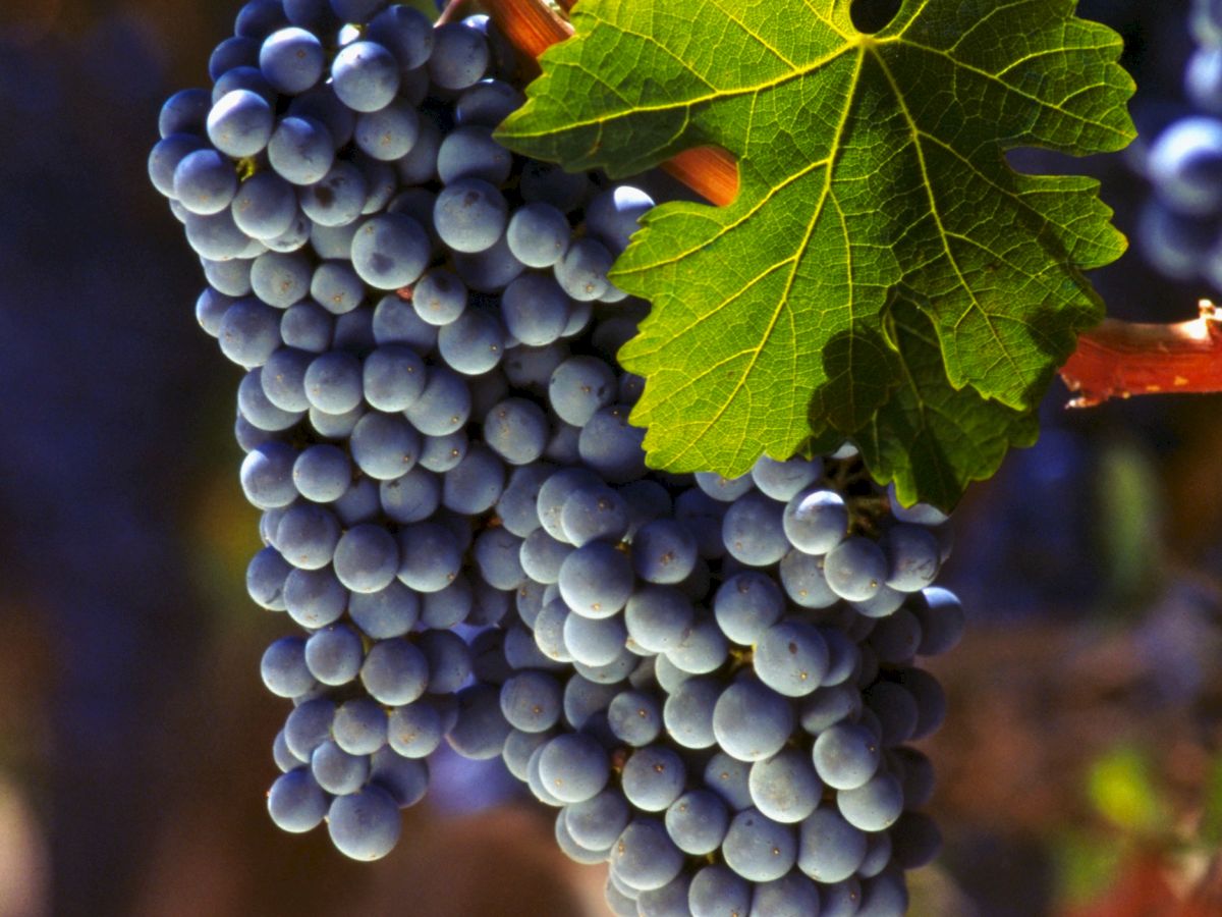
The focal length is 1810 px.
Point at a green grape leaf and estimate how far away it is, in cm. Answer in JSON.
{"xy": [936, 423], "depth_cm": 28.6}
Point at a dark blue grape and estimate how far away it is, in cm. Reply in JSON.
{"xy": [390, 251], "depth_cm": 28.1}
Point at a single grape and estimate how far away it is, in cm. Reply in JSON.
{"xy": [365, 823], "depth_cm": 29.9}
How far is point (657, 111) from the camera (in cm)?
26.8
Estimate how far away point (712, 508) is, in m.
0.298
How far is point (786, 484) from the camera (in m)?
0.284
